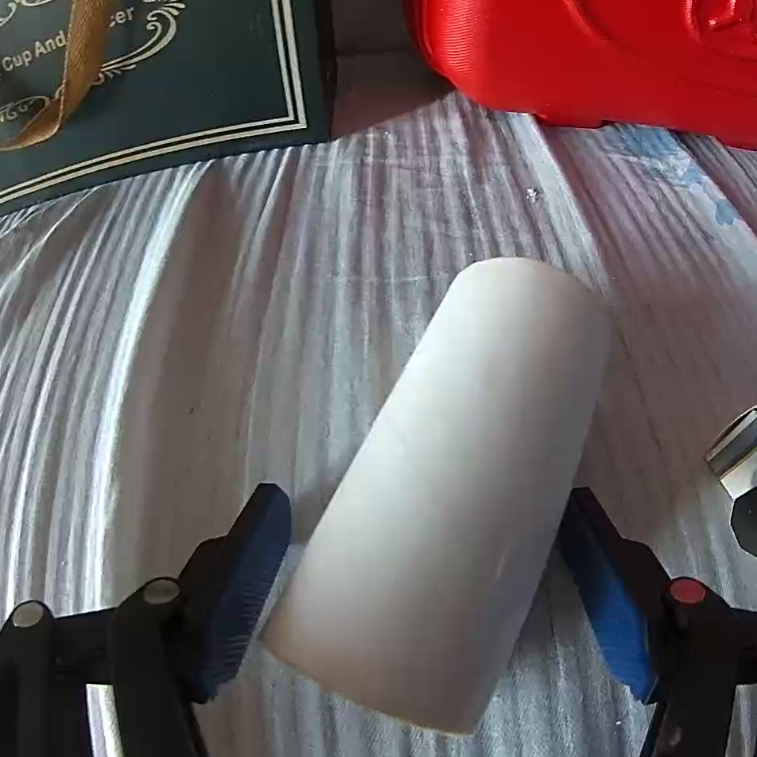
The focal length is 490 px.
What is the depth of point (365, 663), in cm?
6.4
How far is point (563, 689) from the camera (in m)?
0.095
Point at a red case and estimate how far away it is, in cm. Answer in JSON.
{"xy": [708, 22], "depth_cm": 15.8}
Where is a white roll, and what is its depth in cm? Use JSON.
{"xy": [404, 603], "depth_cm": 7.0}
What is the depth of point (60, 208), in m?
0.199
